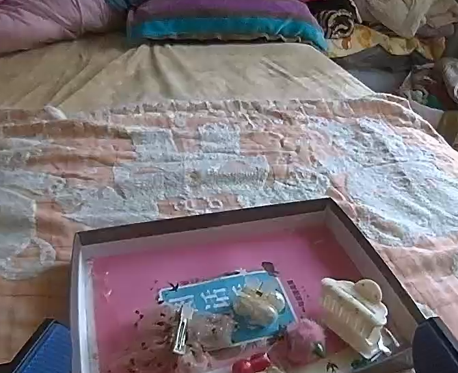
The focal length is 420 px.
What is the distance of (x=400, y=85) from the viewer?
5.728 ft

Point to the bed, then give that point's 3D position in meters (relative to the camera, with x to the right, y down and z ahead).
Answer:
(308, 170), at (0.119, -0.025, 0.625)

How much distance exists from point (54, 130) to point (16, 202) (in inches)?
7.85

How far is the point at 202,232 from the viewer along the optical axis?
46.9 cm

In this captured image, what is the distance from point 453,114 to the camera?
1425 millimetres

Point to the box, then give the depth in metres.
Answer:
[212, 224], 0.471 metres

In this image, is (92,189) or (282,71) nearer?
(92,189)

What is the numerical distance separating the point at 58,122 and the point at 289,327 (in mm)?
539

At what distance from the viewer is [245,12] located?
3.967 ft

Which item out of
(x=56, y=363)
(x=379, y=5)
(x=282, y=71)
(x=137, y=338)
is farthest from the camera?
(x=379, y=5)

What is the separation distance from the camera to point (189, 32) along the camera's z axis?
1.190 m

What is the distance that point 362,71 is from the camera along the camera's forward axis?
169.0 cm

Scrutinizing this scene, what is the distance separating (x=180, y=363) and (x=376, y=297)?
0.605 feet

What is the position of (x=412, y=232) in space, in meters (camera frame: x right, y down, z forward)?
(0.238, 0.057, 0.505)

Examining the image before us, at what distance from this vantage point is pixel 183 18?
1178mm

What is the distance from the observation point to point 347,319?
354 millimetres

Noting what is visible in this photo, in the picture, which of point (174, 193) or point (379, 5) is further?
point (379, 5)

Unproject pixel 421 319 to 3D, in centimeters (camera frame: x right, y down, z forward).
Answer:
(17.7, 12.1, 34.6)

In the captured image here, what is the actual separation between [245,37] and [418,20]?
0.856m
